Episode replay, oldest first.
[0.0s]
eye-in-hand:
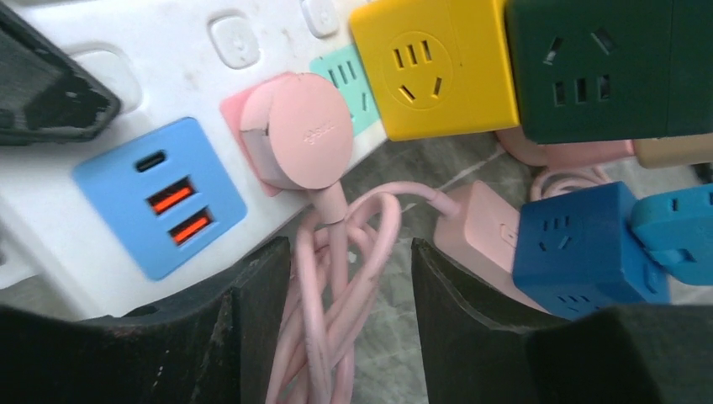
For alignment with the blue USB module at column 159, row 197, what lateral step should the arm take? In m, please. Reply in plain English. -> Around 0.049 m to the left.
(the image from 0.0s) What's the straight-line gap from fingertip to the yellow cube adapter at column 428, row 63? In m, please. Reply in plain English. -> My estimate: 0.078 m.
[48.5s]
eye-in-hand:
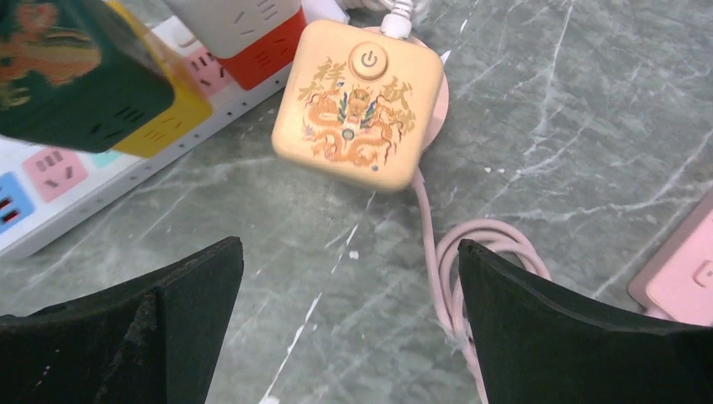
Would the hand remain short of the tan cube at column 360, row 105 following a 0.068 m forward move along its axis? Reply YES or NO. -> NO
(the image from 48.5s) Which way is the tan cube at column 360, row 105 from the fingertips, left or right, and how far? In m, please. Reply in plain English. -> Just about 0.005 m to the right.
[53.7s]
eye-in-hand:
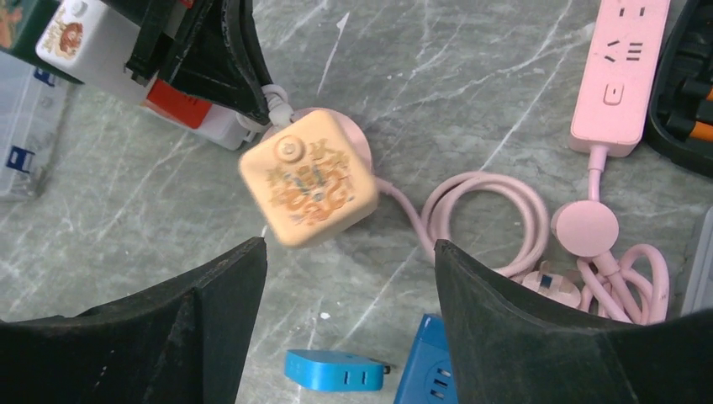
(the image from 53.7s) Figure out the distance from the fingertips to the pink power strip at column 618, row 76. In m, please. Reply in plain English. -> 0.248 m in a straight line.
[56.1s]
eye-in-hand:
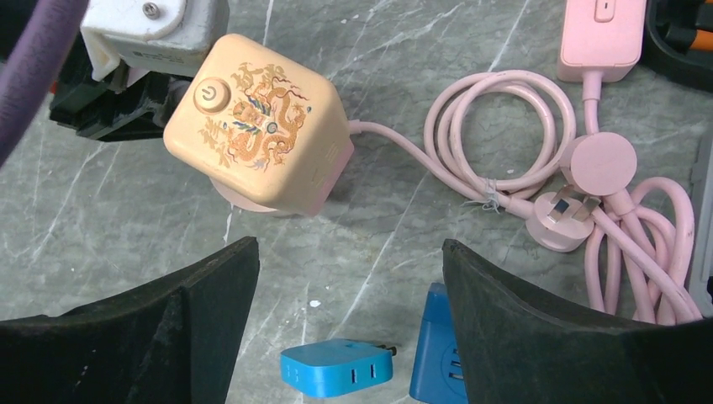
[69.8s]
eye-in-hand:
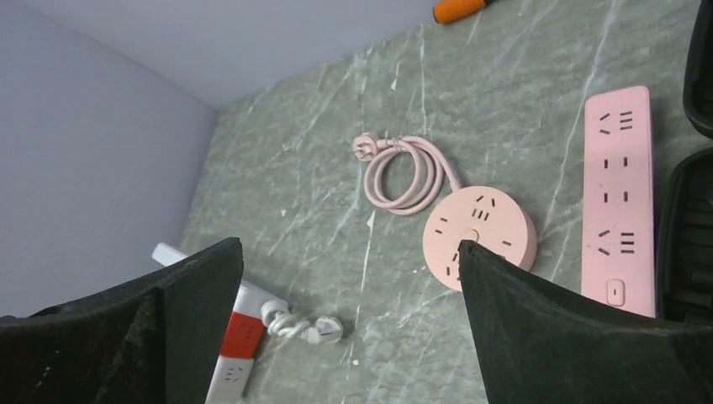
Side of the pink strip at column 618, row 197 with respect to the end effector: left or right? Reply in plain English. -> Right!
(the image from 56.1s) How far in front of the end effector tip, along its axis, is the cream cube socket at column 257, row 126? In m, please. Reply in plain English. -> Close to 0.034 m.
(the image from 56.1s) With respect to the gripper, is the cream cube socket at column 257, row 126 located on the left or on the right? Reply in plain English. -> The cream cube socket at column 257, row 126? left.
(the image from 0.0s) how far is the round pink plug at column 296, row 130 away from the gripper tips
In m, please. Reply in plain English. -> 0.056 m.
